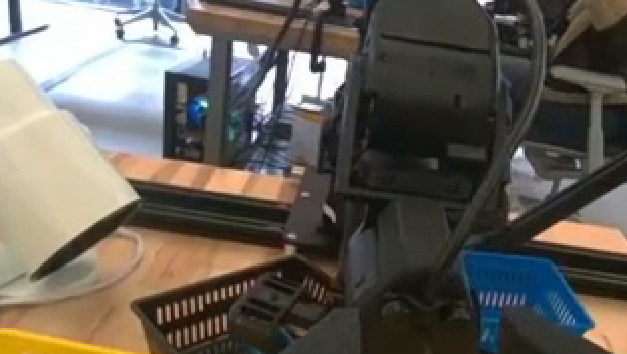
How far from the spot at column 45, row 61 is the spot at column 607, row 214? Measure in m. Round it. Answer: 3.18 m.
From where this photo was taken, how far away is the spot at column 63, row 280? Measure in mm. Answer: 574 mm.
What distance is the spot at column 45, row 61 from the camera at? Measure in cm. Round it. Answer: 395 cm.
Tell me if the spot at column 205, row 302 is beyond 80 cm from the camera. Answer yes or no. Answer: No.
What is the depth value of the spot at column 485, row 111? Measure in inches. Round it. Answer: 12 in.
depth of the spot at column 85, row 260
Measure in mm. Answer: 608 mm.
